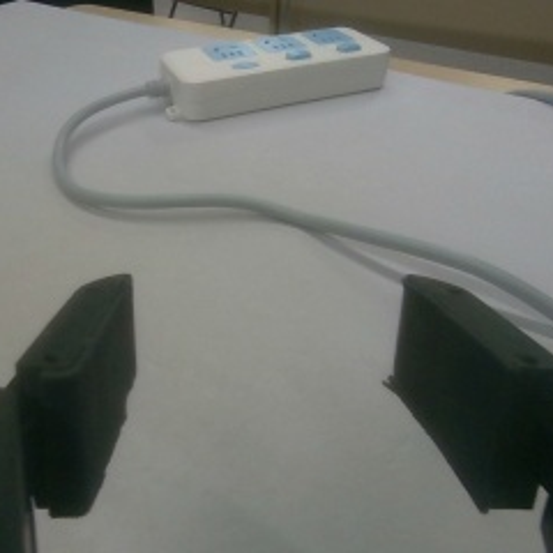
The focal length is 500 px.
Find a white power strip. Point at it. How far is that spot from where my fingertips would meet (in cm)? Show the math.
Where the fingertips would meet: pixel (262, 305), depth ≈ 11.2 cm
White power strip: pixel (229, 77), depth ≈ 33.9 cm
Ahead = object depth - fingertip depth = 33.9 - 11.2 = 22.7 cm
Right of the fingertips ≈ -0.4 cm
Down from the fingertips ≈ -14.1 cm
Distance = √(ahead² + right² + down²) = √(22.7² + (-0.4)² + (-14.1)²) = 26.7 cm
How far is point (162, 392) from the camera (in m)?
0.18
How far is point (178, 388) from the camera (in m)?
0.19
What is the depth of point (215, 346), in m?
0.20
